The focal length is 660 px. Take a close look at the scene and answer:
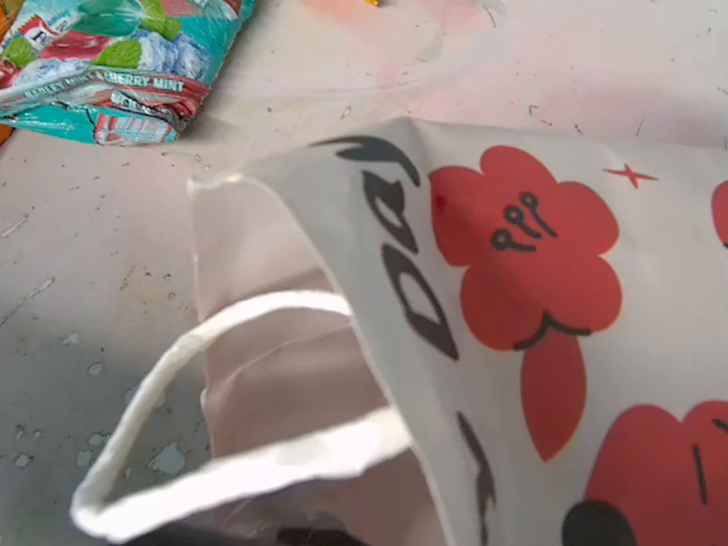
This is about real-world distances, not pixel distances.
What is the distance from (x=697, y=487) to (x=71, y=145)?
15.73 inches

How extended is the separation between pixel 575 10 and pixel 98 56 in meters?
0.269

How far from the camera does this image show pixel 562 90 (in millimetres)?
362

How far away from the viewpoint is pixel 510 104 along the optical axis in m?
0.367

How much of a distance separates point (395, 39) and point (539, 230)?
288 mm

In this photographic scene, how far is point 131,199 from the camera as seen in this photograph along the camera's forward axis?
0.403 meters

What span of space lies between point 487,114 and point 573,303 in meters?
0.250

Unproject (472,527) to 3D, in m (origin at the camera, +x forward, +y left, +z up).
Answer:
(0.088, -0.015, -0.031)

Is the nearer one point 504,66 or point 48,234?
point 504,66

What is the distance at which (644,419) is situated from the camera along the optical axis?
0.416 ft

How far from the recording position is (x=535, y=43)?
0.379 metres

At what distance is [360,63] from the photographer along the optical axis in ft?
1.326

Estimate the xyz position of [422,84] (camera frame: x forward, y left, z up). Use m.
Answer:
(0.387, -0.037, 0.103)

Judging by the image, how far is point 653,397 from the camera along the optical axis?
129 mm

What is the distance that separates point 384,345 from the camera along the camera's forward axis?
0.097 m

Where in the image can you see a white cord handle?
[263, 472]
